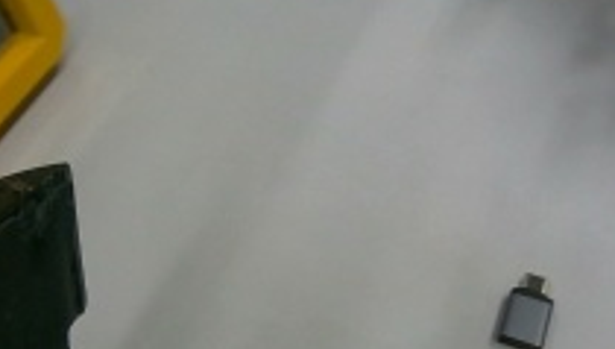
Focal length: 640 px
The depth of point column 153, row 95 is 0.30 metres.
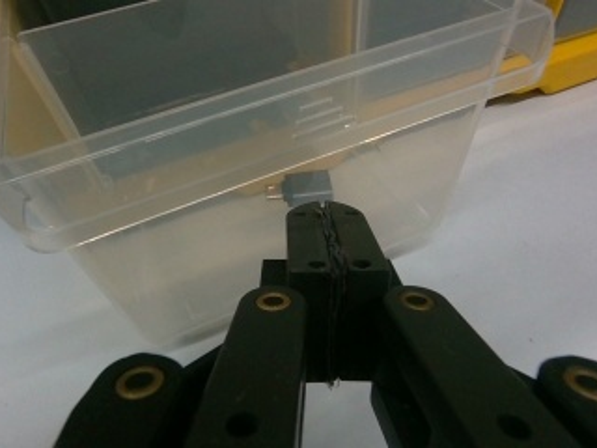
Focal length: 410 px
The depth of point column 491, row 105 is 0.24 metres.
